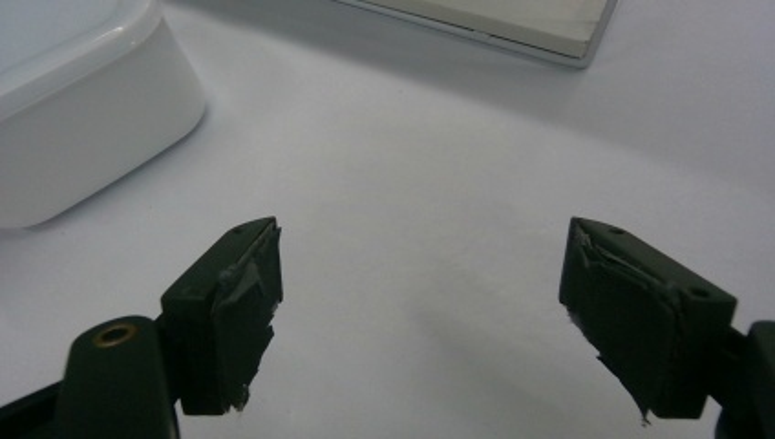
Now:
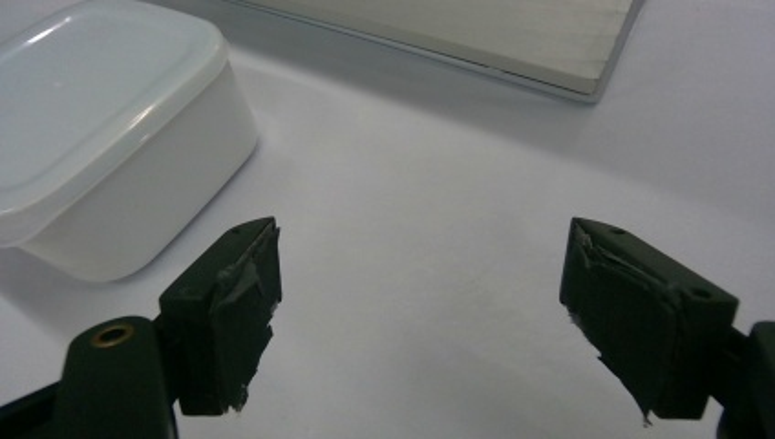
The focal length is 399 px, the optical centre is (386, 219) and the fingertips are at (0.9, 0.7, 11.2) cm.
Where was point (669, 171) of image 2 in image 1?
[663, 138]
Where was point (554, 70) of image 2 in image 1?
[542, 32]
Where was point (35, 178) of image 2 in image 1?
out of view
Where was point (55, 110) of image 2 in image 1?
out of view
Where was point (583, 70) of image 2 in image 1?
[573, 32]
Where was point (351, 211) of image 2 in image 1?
[318, 184]
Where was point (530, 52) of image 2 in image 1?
[517, 13]
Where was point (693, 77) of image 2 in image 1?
[687, 39]
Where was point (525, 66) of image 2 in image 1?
[512, 29]
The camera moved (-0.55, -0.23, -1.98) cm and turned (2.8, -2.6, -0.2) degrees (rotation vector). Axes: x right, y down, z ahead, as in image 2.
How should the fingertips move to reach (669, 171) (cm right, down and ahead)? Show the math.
Match in image 1: (663, 138)
Lens distortion: small
With the camera's turn undone = (663, 138) rotated by (-2.8, 2.6, 0.2) degrees = (688, 157)
Disparity in x = 688 - 669 = 19 px
Pixels from centre = 688 - 386 = 302 px
Depth = (focal length · move right - pixels from centre · move ahead) / disparity = (399 · (-0.55) - 302 · (-1.98)) / 19 = (-219.45 - (-597.96)) / 19 = 378.51 / 19 = 19.9 cm
Right of the camera ≈ 14.3 cm
Down from the camera ≈ -2.4 cm
Offset = (right, down, depth) - fingertips = (14.3, -2.4, 19.9) - (0.9, 0.7, 11.2) = (13.4, -3.1, 8.7) cm
Between the fingers? no
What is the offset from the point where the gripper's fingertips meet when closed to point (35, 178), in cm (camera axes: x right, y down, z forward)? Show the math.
Match in image 1: out of view, so can't triangulate
Estimated depth ≈ 13.8 cm
Right of the camera ≈ -12.3 cm
Down from the camera ≈ -1.4 cm
Offset = (right, down, depth) - fingertips = (-12.3, -1.4, 13.8) - (0.9, 0.7, 11.2) = (-13.2, -2.1, 2.6) cm
Between the fingers? no
